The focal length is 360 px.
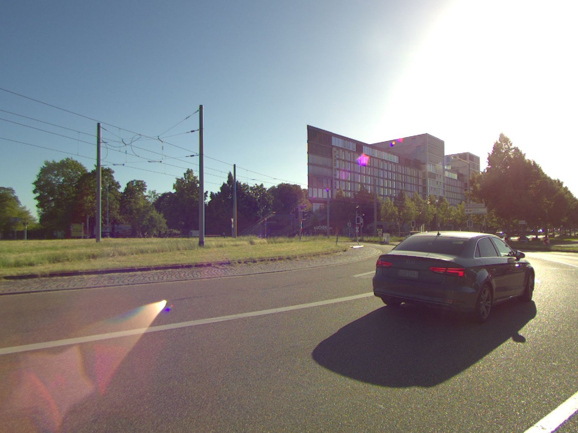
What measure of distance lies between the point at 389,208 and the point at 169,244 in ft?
202

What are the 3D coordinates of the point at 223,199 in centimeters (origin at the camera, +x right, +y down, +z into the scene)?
(-1255, -308, 6821)

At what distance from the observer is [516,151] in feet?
164

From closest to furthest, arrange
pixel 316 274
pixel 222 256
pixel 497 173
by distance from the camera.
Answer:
pixel 316 274
pixel 222 256
pixel 497 173

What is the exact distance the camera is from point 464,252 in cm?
564

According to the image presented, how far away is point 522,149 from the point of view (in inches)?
2038

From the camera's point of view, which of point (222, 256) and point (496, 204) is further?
point (496, 204)

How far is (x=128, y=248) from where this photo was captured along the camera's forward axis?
1685cm

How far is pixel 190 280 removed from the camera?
8968 mm

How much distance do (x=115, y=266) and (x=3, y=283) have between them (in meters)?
2.91

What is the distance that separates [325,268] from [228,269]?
3.12 metres

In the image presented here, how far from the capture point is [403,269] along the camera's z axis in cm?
550

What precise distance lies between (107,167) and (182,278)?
257 feet

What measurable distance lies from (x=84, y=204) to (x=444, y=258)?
81336 millimetres

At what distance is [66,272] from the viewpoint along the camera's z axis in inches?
375

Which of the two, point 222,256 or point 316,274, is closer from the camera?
point 316,274

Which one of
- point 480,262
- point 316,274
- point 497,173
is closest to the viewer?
point 480,262

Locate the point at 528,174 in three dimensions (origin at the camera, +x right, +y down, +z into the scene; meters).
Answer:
(32.23, -5.50, 49.10)

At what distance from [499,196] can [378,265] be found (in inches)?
1973

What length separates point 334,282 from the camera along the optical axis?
8780 mm

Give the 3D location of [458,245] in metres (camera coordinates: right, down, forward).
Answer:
(2.61, 0.43, 5.60)

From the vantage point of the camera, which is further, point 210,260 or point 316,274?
point 210,260

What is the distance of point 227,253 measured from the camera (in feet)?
45.7
